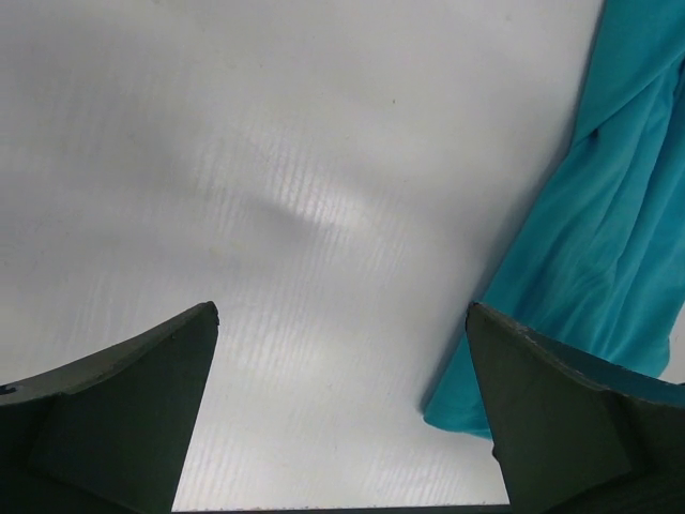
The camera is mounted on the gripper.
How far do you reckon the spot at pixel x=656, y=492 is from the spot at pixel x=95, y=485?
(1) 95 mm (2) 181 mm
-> (1)
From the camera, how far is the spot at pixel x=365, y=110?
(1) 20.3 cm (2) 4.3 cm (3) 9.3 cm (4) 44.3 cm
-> (1)
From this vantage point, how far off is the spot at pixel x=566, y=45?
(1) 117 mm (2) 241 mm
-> (2)
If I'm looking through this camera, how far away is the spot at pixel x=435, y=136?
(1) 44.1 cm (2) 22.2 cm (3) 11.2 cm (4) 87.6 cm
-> (2)
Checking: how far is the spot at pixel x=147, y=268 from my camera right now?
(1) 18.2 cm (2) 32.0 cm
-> (1)
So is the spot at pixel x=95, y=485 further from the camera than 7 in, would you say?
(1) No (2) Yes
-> (1)
